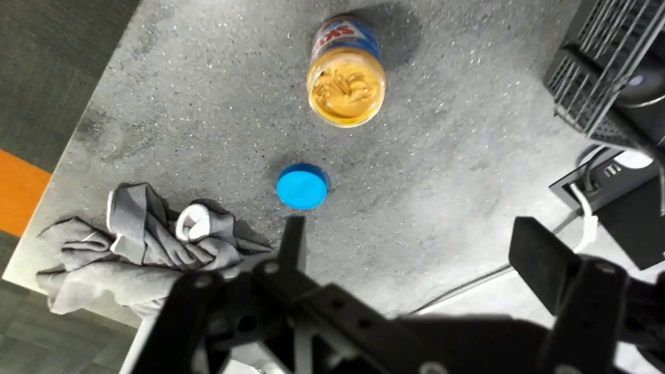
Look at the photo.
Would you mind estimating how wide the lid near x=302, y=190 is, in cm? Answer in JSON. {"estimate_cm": 8}
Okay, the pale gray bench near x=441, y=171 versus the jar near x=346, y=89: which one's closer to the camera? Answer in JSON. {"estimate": "jar"}
